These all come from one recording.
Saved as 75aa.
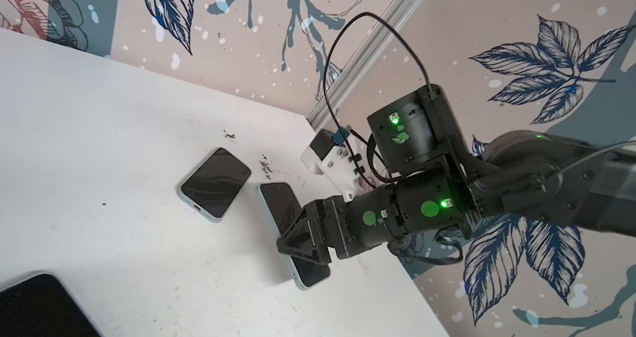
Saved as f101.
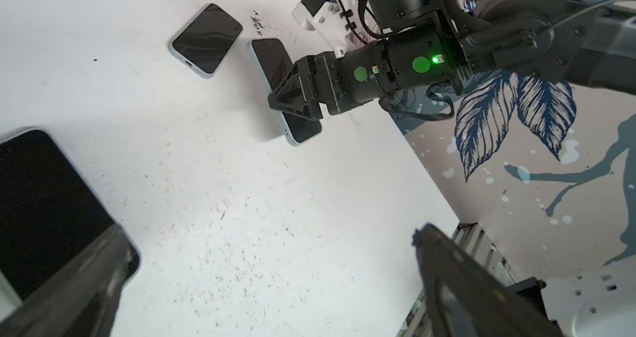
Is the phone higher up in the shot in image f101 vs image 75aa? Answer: yes
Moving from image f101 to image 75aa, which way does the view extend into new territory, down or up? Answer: up
